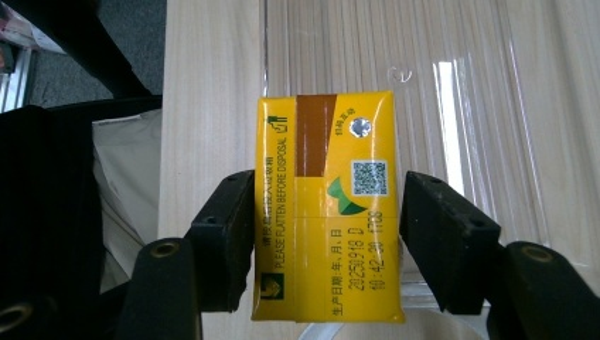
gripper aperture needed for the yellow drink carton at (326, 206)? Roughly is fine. 3cm
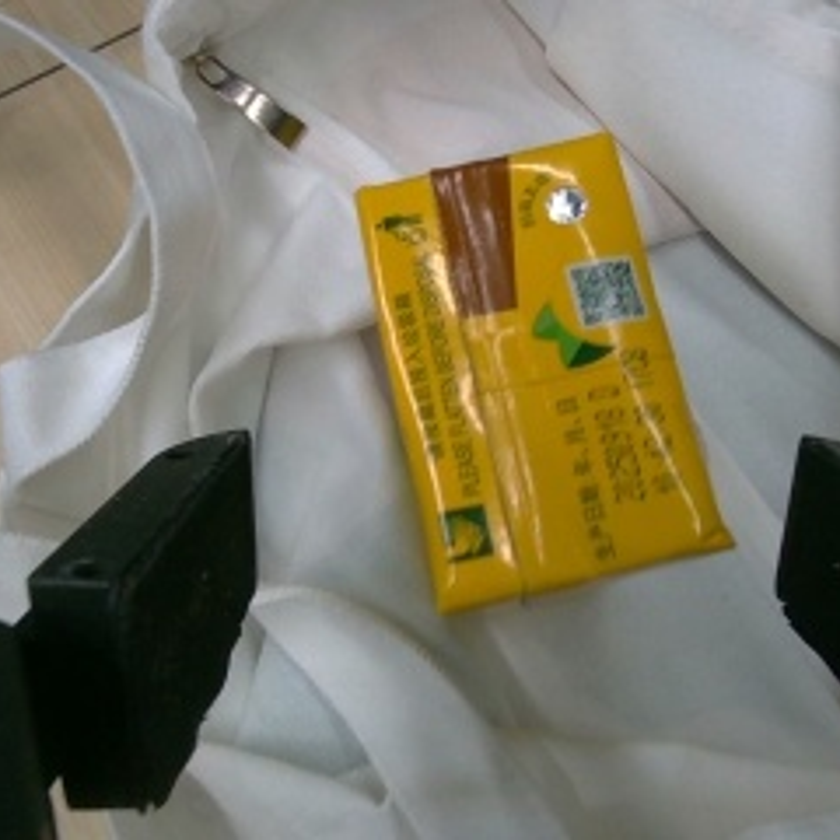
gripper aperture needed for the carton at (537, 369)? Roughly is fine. 4cm
